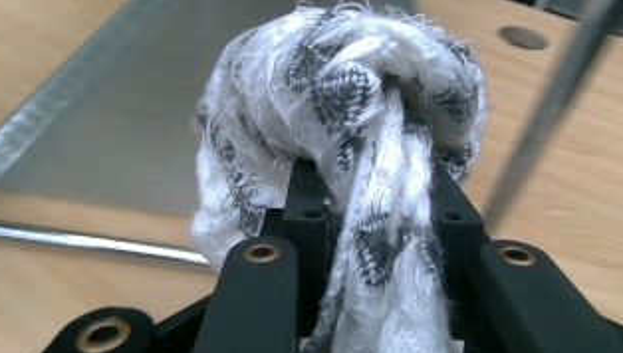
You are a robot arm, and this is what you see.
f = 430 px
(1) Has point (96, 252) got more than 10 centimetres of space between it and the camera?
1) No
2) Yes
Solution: 2
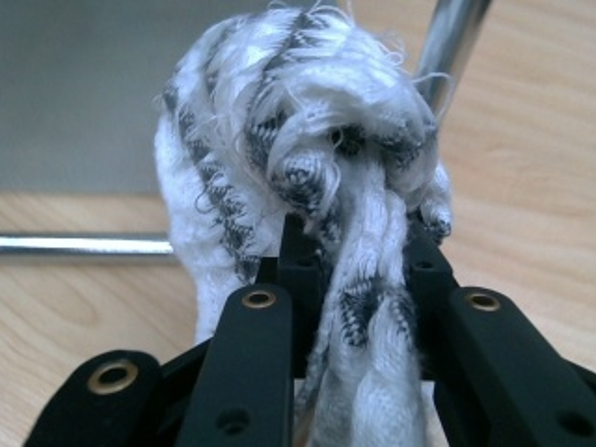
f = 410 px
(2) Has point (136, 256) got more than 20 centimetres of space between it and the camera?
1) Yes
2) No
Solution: 2
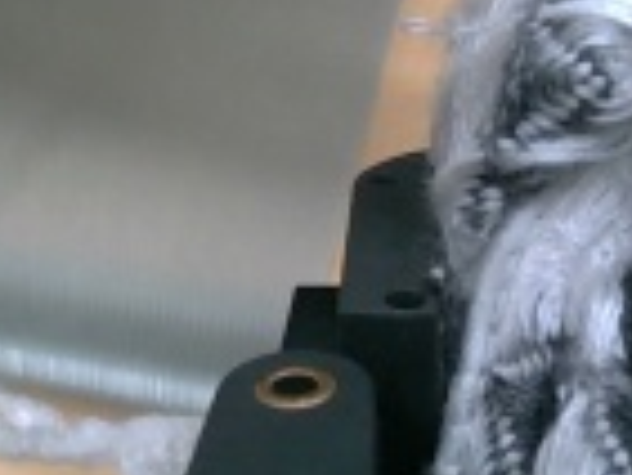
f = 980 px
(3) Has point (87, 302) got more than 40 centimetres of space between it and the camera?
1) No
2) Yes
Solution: 1
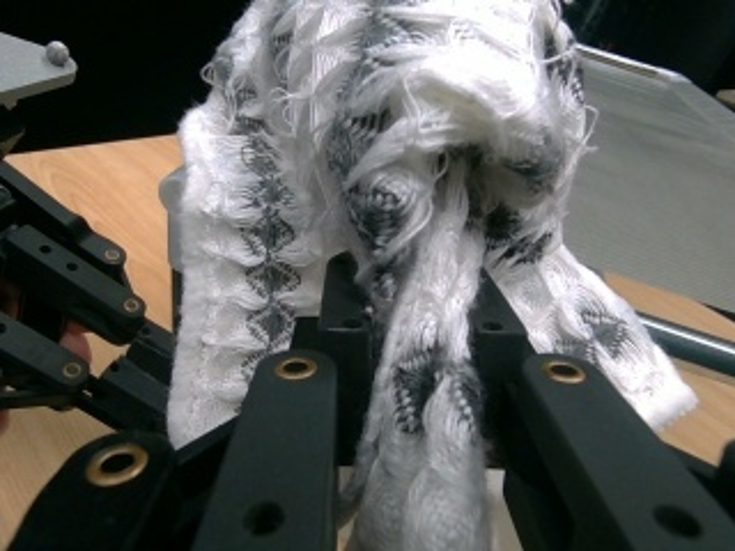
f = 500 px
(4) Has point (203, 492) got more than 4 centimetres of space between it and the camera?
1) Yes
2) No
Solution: 1
